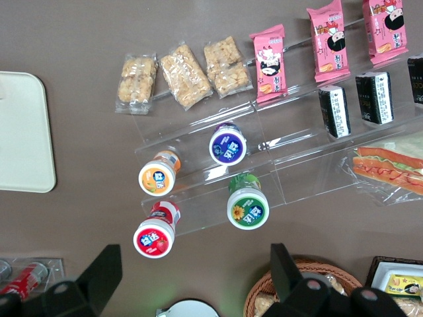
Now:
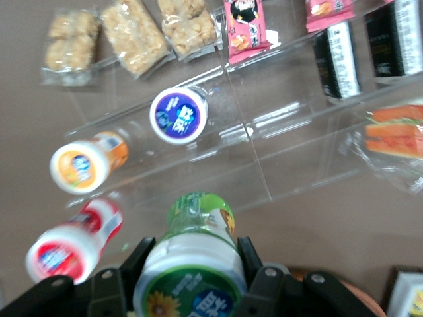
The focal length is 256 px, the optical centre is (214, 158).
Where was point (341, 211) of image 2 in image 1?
[336, 212]
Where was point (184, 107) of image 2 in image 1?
[232, 142]
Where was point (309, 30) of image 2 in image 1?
[317, 81]
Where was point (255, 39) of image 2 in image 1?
[277, 87]
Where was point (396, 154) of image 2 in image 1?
[371, 178]
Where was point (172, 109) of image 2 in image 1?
[224, 143]
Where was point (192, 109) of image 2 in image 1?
[238, 144]
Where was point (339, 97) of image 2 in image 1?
[336, 136]
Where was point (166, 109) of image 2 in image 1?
[220, 144]
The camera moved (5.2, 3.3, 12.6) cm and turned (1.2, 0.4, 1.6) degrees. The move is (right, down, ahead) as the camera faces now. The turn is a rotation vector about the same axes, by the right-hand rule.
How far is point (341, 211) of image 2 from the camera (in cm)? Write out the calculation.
In image 1: (336, 212)
Lens distortion: small
Corrected for the turn = (336, 212) rotated by (-1.2, -0.4, -1.6) degrees = (336, 214)
Disparity in x = 336 − 341 = -5 px, too small to triangulate
Estimated depth ≈ 45.2 cm
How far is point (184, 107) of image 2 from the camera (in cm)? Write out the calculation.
In image 1: (232, 142)
Lens distortion: small
Corrected for the turn = (232, 142) rotated by (-1.2, -0.4, -1.6) degrees = (230, 147)
Disparity in x = 230 − 184 = 46 px
Pixels from centre = 230 − 214 = 16 px
Depth = (focal length × move right − pixels from centre × move ahead) / disparity = (256 × 5.2 − 16 × 12.6) / 46 = (1331.2 − 201.6) / 46 = 1129.6 / 46 = 24.6 cm
